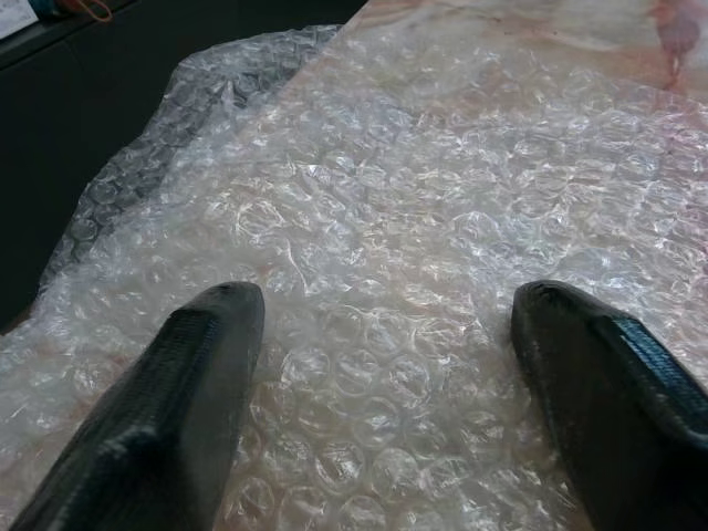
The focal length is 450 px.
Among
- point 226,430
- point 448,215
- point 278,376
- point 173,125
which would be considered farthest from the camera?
point 173,125

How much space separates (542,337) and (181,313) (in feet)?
0.221

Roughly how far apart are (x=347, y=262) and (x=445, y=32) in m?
0.143

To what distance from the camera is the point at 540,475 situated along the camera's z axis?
8.2cm

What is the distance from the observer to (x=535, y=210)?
0.406ft

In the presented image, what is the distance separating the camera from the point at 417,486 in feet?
0.271

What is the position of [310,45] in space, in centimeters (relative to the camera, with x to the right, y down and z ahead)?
(-2.1, -9.6, 19.6)

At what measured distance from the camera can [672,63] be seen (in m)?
0.166

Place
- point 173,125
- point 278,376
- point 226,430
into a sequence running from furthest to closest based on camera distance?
point 173,125, point 278,376, point 226,430

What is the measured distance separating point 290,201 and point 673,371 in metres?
0.096

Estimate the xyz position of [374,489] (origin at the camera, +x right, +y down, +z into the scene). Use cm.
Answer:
(0.3, 4.1, 8.3)

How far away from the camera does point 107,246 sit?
122 mm

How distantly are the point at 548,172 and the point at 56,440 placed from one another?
140 mm

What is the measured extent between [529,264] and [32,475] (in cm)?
11.7

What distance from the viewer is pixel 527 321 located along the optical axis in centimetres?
9.4

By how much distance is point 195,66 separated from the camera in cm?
18.0

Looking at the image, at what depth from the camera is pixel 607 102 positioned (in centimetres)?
15.5

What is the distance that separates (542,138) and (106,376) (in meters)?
0.139

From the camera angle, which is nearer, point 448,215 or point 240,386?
point 240,386

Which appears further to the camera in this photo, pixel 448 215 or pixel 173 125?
pixel 173 125

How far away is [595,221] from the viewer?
120 millimetres

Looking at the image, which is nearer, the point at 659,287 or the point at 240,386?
the point at 240,386

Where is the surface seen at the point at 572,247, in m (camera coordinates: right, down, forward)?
(0.055, -0.005, 0.115)
